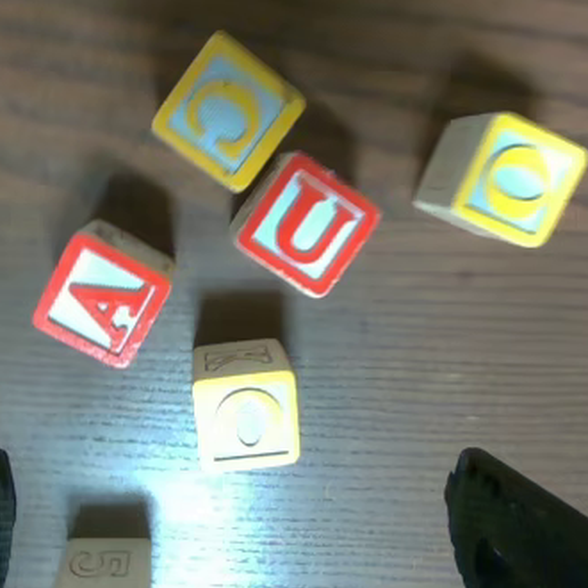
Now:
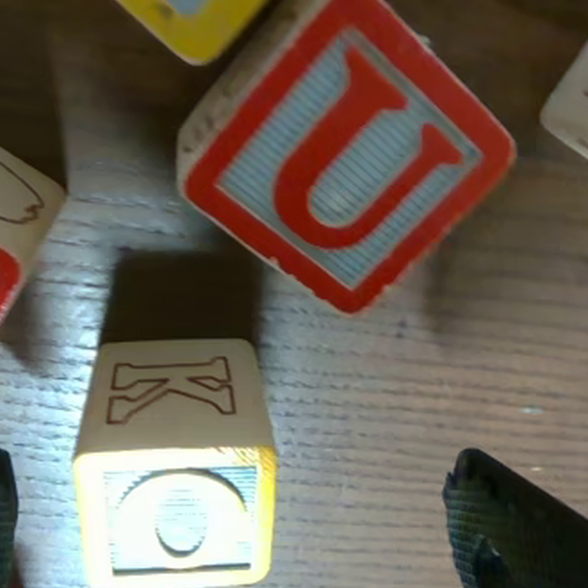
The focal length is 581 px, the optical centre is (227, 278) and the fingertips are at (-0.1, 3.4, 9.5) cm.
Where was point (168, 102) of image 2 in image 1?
[223, 212]
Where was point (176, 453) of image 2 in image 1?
[244, 379]
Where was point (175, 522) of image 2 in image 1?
[245, 424]
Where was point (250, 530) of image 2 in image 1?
[286, 427]
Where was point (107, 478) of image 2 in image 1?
[210, 395]
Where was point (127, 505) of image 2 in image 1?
[220, 412]
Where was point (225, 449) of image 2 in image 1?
[267, 375]
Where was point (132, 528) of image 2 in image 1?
[223, 428]
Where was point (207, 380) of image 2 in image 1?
[256, 353]
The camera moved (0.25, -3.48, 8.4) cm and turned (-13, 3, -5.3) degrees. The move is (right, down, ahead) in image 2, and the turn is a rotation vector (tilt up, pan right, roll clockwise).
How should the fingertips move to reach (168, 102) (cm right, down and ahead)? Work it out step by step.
In image 1: (223, 212)
Lens distortion: small
With the camera's turn undone = (223, 212) rotated by (13, -3, 5.3) degrees = (204, 71)
Parallax in x = 204 - 168 = 36 px
Pixels from centre = 204 - 227 = -23 px
Depth = (focal length · move right - pixels from centre · move ahead) / parallax = (581 · 0.25 - (-23) · 8.4) / 36 = (145.25 - (-193.2)) / 36 = 338.45 / 36 = 9.4 cm
Right of the camera = (x - centre x) · depth / focal length = (168 - 227) · 9.4 / 581 = -1.0 cm
Down from the camera = (y - centre y) · depth / focal length = (102 - 278) · 9.4 / 581 = -2.8 cm
Offset = (right, down, depth) - fingertips = (-1.0, -2.8, 9.4) - (-0.1, 3.4, 9.5) = (-0.9, -6.2, -0.1) cm
Between the fingers? no
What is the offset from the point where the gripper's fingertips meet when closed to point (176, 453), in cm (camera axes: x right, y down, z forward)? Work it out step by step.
In image 1: (244, 379)
Lens distortion: small
With the camera's turn undone = (244, 379) rotated by (13, -3, 5.3) degrees = (210, 246)
Parallax in y = 246 - 453 = -207 px
Pixels from centre = 246 - 278 = -32 px
Depth = (focal length · move down - pixels from centre · move ahead) / parallax = (581 · (-3.48) - (-32) · 8.4) / (-207) = (-2021.88 - (-268.8)) / (-207) = -1753.08 / (-207) = 8.5 cm
Right of the camera = (x - centre x) · depth / focal length = (176 - 227) · 8.5 / 581 = -0.7 cm
Down from the camera = (y - centre y) · depth / focal length = (453 - 278) · 8.5 / 581 = 2.6 cm
Offset = (right, down, depth) - fingertips = (-0.7, 2.6, 8.5) - (-0.1, 3.4, 9.5) = (-0.6, -0.8, -1.0) cm
Between the fingers? maybe
